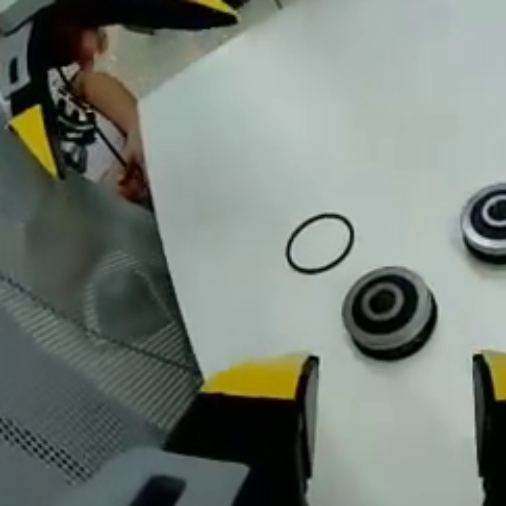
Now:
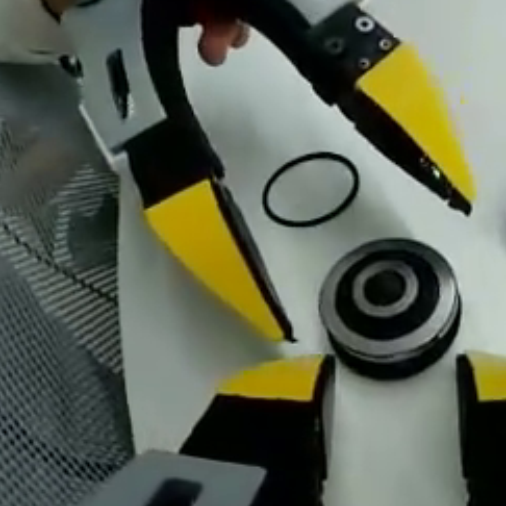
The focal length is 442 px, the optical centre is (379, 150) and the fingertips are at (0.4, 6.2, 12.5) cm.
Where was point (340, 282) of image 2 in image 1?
[353, 302]
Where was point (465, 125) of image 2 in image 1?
[422, 173]
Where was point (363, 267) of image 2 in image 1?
[366, 290]
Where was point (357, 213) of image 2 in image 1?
[356, 254]
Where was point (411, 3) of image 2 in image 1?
[365, 60]
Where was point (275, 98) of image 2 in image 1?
[277, 175]
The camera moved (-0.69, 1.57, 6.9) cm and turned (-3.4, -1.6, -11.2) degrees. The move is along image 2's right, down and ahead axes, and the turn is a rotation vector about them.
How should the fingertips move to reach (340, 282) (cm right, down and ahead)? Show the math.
In image 1: (353, 302)
Lens distortion: too large to triangulate
Depth ≈ 13.0 cm
Right of the camera = (x − centre x) × depth / focal length = (340 − 379) × 13.0 / 442 = -1.1 cm
Down from the camera = (y − centre y) × depth / focal length = (282 − 150) × 13.0 / 442 = 3.9 cm
Offset = (right, down, depth) − fingertips = (-1.1, 3.9, 13.0) − (0.4, 6.2, 12.5) = (-1.5, -2.3, 0.5) cm
Is that point where the fingertips would close? no
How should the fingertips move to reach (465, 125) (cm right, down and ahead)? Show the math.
In image 1: (422, 173)
Lens distortion: small
Corrected for the turn = (422, 173) rotated by (3.4, 1.6, 11.2) degrees = (432, 156)
Shift in x = 432 − 465 = -33 px
Pixels from centre = 432 − 379 = 53 px
Depth = (focal length × move right − pixels from centre × move ahead) / shift = (442 × (-0.69) − 53 × 6.9) / (-33) = (-304.98 − 365.7) / (-33) = -670.68 / (-33) = 20.3 cm
Right of the camera = (x − centre x) × depth / focal length = (465 − 379) × 20.3 / 442 = 3.9 cm
Down from the camera = (y − centre y) × depth / focal length = (125 − 150) × 20.3 / 442 = -1.1 cm
Offset = (right, down, depth) − fingertips = (3.9, -1.1, 20.3) − (0.4, 6.2, 12.5) = (3.5, -7.3, 7.8) cm
Is that point where the fingertips would close? no
